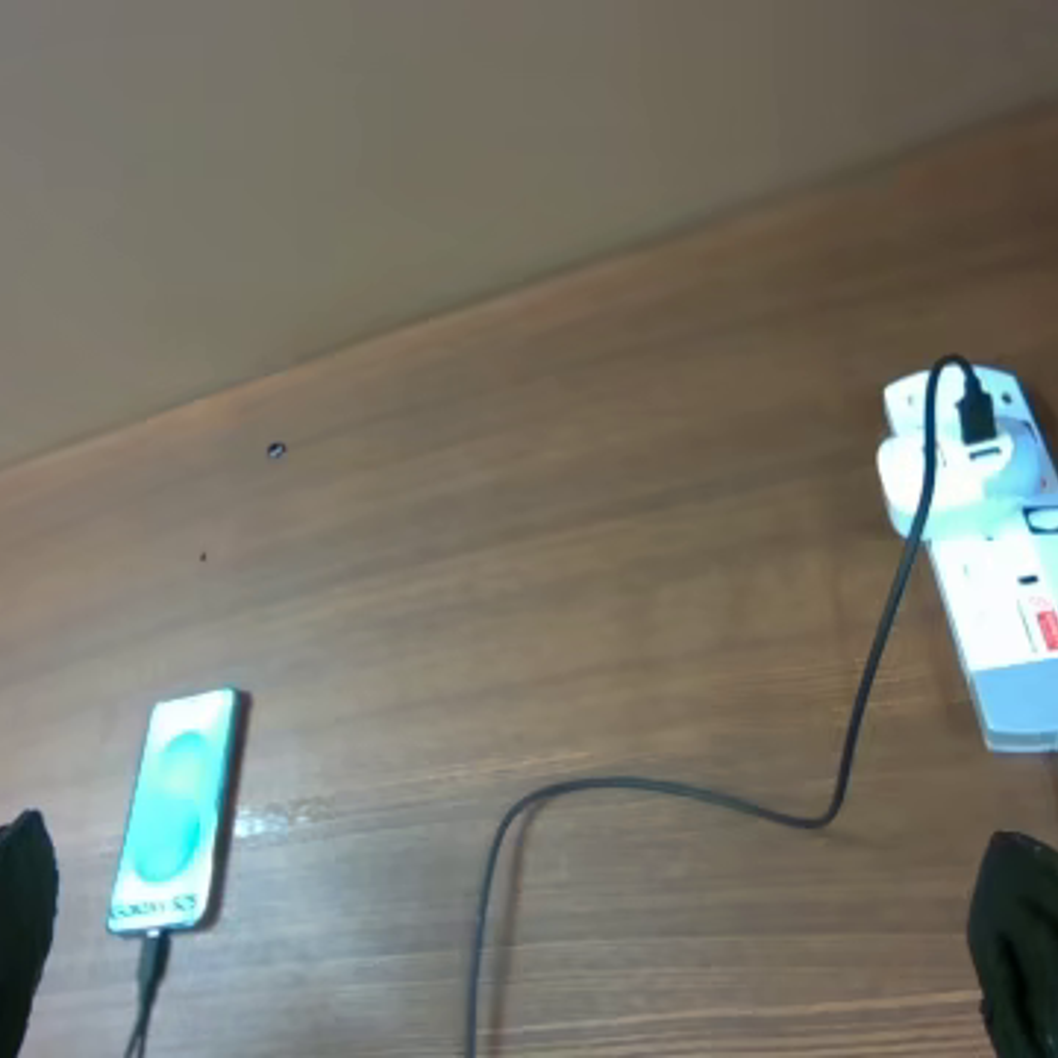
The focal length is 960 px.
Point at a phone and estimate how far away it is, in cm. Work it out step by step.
Location: (174, 856)
Edge pixels: (160, 925), (203, 694)
Size in pixels = sqrt((203 - 160)^2 + (925 - 694)^2) = 235 px
Real size: about 13.8 cm
Distance from the camera = focal length * real size / size in pixels = 960 * 13.8 / 235 = 56.4 cm
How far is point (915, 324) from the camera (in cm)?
56.0
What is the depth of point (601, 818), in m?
0.472
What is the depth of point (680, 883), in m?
0.440
